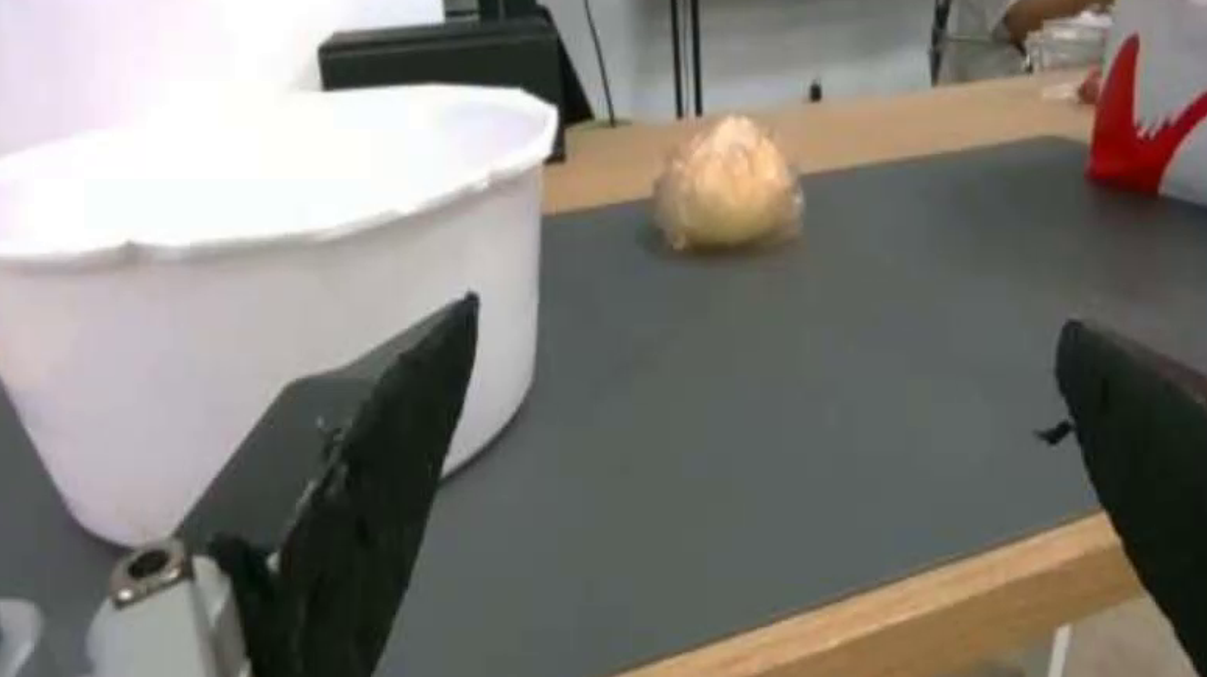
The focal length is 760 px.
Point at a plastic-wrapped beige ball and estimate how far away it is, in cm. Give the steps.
Pixel: (724, 190)
Opposite edges: (655, 201), (792, 169)
Apparent size = √((792 - 655)² + (201 - 169)²) = 141 px
Actual size ≈ 9.0 cm
Distance from the camera = focal length × actual size / apparent size = 760 × 9.0 / 141 = 48.5 cm
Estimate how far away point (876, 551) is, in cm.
27.4
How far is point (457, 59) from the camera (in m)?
0.665
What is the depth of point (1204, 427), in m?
0.093
